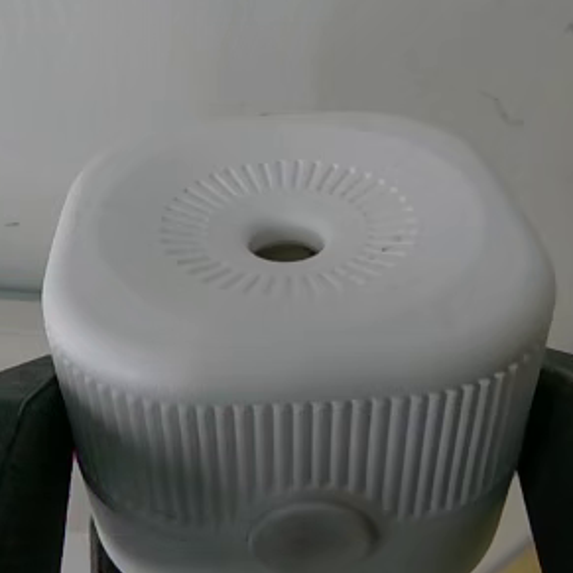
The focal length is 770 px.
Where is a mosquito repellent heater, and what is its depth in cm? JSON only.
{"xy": [298, 351], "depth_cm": 7.1}
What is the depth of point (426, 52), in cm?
20.7
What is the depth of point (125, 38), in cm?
19.5
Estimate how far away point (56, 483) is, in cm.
8.6
